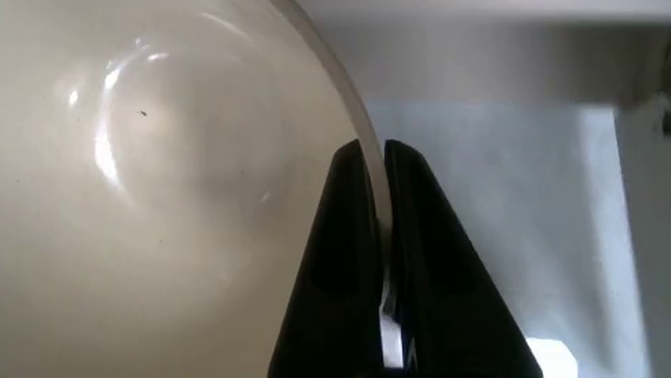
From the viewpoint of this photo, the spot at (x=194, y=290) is 16.8 centimetres away.
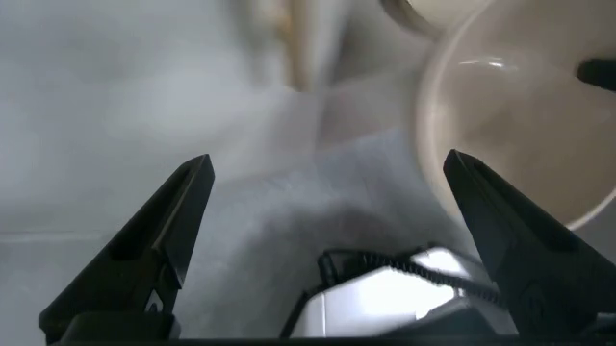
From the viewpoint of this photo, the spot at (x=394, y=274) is 47.3 centimetres away.
